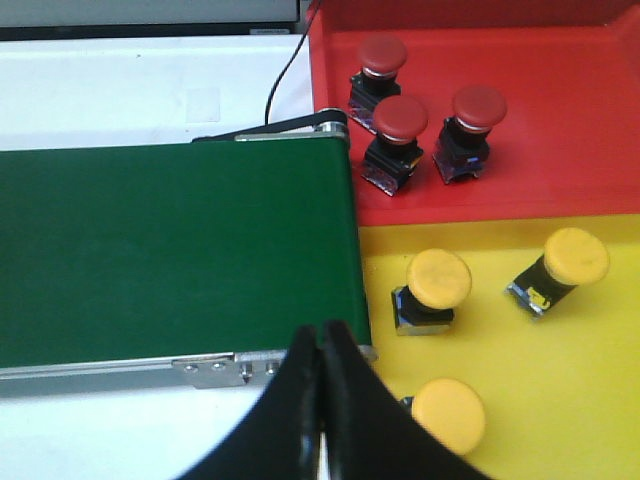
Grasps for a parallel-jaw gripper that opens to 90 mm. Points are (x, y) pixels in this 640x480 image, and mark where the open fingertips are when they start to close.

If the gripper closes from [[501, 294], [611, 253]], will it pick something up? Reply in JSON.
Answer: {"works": true}

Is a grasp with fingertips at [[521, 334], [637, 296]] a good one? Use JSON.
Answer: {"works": false, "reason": "slips"}

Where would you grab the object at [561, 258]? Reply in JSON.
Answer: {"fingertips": [[520, 243], [595, 308]]}

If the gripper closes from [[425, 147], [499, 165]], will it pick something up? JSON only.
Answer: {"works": false, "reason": "slips"}

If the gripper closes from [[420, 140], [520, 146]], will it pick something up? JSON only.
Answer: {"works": false, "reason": "blocked"}

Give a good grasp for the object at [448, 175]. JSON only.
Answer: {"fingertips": [[429, 118], [507, 144]]}

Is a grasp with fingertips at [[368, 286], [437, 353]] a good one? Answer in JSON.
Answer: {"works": false, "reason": "slips"}

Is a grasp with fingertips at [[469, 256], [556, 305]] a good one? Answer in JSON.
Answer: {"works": false, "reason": "misses"}

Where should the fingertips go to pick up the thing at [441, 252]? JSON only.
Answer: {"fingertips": [[387, 272], [473, 319]]}

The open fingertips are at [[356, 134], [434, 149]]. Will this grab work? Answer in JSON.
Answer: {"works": true}

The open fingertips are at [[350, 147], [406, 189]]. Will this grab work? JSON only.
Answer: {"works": false, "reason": "slips"}

